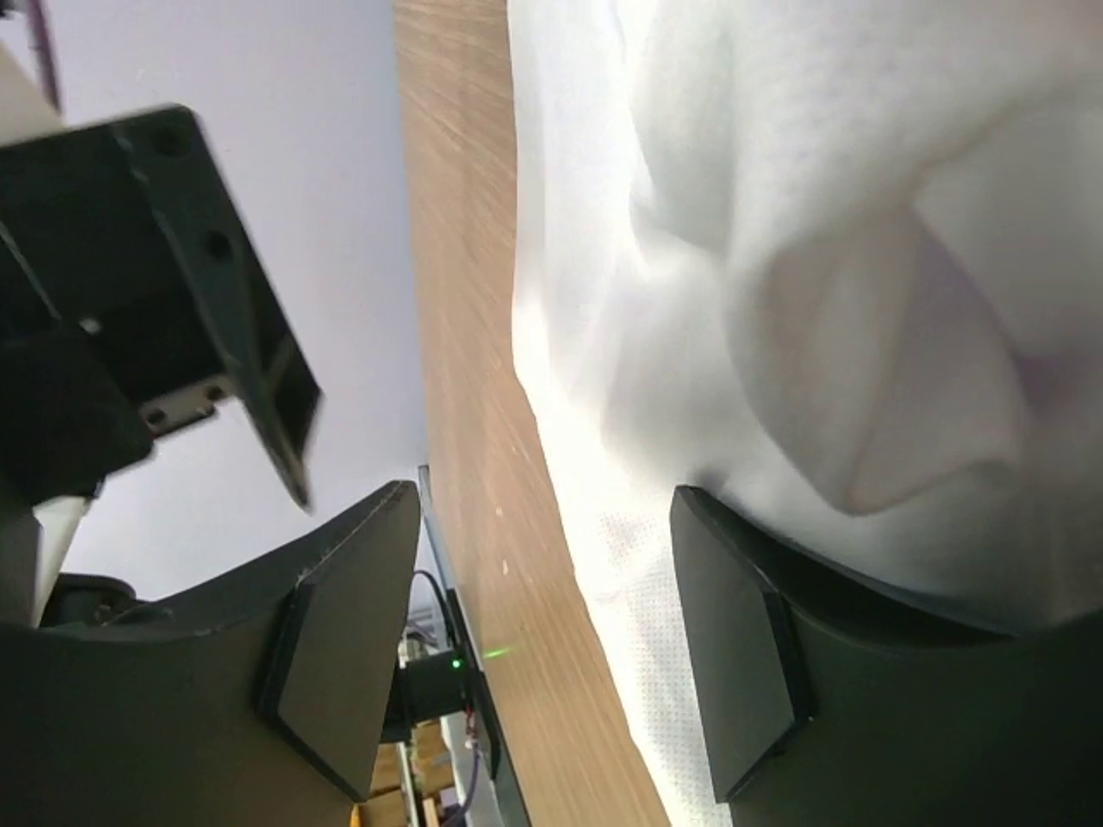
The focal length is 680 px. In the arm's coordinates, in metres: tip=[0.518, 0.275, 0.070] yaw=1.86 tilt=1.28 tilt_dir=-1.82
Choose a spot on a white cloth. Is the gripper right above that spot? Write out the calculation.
White cloth: pixel (810, 297)
Going straight down, the gripper lands at: (629, 480)
Error right in the picture ~ 0.053 m
Error up in the picture ~ 0.052 m
Picture right, in the arm's axes = (cos(yaw), sin(yaw)) = (cos(1.86), sin(1.86)) = (-0.285, 0.958)
Picture up, in the arm's axes = (-sin(yaw), cos(yaw)) = (-0.958, -0.285)
Move = error right * picture right + error up * picture up = 0.053 * (-0.285, 0.958) + 0.052 * (-0.958, -0.285) = (-0.065, 0.036) m
New position = tip + move = (0.518, 0.275) + (-0.065, 0.036) = (0.453, 0.311) m
Length of the move = sqrt((-0.065)**2 + 0.036**2) = 0.074 m
Lined up (within 0.02 m)? 0.074 >= 0.02, so no
